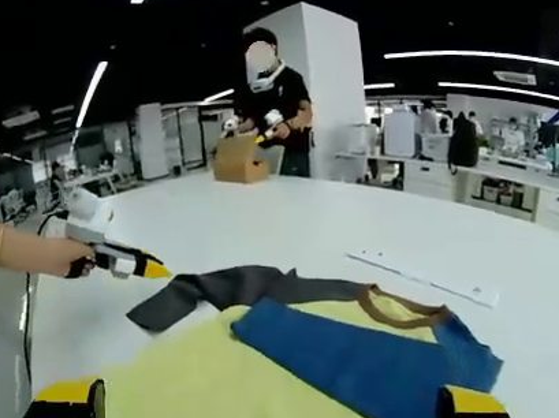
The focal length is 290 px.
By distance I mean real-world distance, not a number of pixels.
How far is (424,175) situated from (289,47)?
1.89 m

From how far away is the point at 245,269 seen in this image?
18.58 inches

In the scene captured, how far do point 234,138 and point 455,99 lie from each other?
5.92 meters

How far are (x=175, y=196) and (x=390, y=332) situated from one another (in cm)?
114.3

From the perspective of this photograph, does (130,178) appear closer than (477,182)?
No

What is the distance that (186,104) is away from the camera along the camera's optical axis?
18.090 ft

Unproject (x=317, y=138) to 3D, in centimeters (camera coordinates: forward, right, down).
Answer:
(281.8, 37.9, -70.5)

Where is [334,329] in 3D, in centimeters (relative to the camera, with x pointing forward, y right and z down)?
(32.9, 6.8, 14.6)

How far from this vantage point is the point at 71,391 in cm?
6.7

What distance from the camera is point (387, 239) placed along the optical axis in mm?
608

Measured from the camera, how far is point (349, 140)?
2.73m

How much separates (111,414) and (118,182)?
546.5 cm

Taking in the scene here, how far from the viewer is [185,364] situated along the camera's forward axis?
0.920ft

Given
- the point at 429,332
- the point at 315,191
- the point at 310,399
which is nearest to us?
the point at 310,399

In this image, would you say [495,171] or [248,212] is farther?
[495,171]

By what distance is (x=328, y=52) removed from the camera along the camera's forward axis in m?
2.80

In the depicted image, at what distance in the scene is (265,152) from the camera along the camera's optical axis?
1.58 metres

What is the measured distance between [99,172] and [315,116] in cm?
413.0

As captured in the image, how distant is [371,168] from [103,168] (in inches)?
185.93

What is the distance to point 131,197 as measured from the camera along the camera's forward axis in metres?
1.38

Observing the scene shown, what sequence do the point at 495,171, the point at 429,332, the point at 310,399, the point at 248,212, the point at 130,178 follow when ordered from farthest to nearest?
1. the point at 130,178
2. the point at 495,171
3. the point at 248,212
4. the point at 429,332
5. the point at 310,399

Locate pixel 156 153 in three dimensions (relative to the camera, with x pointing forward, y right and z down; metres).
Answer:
(5.305, -2.389, -1.155)

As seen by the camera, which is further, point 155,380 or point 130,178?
point 130,178
